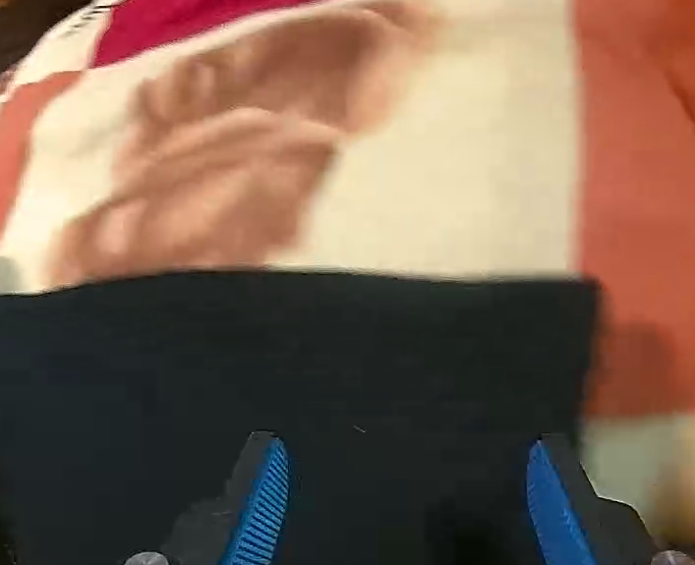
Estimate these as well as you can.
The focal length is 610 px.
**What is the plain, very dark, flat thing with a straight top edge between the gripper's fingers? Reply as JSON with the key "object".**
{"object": "dark piece of material, possibly cloth"}

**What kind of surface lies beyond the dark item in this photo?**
Patterned fabric with colored blocks

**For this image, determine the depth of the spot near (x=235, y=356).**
19.2 centimetres

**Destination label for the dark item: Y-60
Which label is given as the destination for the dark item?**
Y-60

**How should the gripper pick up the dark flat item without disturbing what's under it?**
Pinch it gently near an edge and lift slowly, so the patterned fabric beneath isn't caught too.

